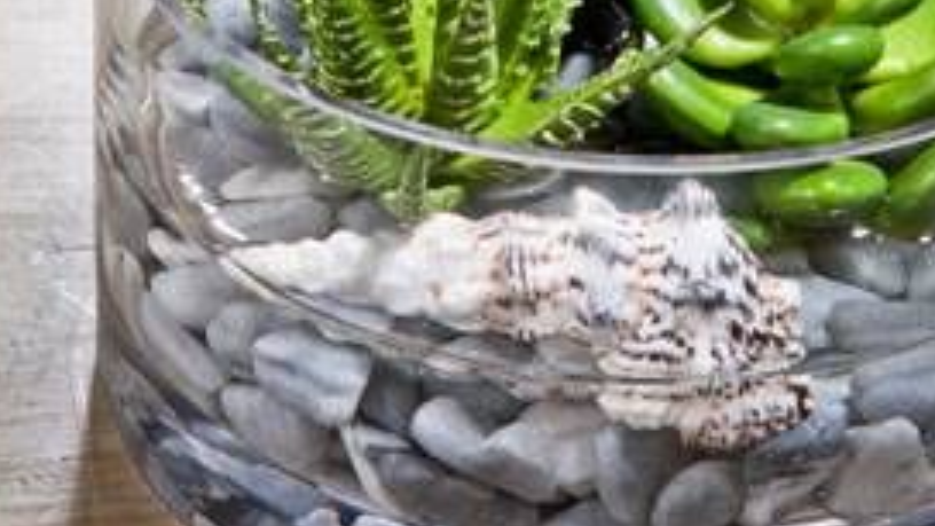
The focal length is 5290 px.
- the seashell estimated length: 3.7 in.
- camera depth of the glass bowl: 34.2 in.
